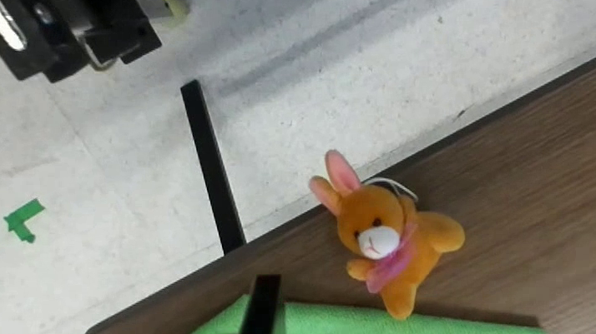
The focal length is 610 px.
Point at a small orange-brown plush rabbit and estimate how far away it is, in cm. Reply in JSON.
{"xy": [399, 236], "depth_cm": 33.8}
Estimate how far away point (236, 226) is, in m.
0.884
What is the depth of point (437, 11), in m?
1.001
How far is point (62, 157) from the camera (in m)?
1.080
